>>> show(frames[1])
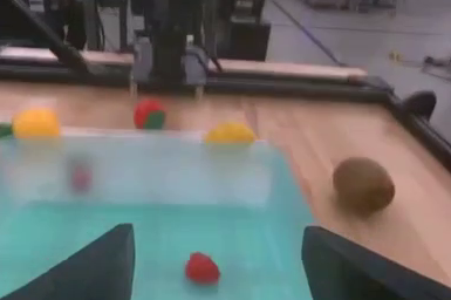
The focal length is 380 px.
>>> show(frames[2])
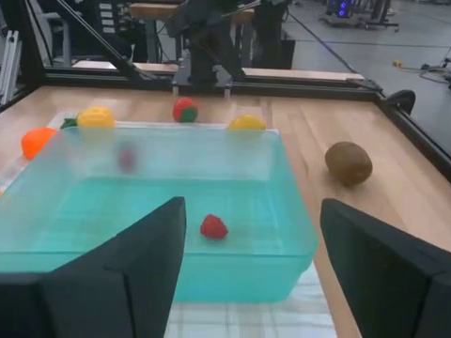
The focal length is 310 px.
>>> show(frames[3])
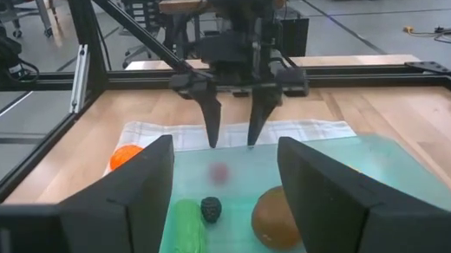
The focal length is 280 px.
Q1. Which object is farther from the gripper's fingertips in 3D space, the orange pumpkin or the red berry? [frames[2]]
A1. orange pumpkin

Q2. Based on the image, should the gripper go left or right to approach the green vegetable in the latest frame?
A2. left

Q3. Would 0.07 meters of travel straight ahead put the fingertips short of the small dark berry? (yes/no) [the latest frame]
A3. yes

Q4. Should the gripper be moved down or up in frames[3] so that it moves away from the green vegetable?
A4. up

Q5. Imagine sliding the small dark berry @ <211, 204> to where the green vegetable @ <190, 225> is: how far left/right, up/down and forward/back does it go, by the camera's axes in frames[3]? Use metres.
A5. 0.022 to the left, then 0.010 down, then 0.030 back

